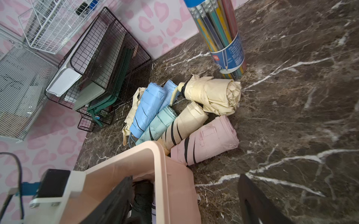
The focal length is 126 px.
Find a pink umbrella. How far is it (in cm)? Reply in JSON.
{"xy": [206, 139], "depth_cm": 25.4}
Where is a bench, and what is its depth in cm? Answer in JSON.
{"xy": [291, 116], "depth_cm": 23.0}
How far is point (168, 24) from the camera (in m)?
0.520
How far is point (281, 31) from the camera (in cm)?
30.5
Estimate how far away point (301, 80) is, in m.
0.242
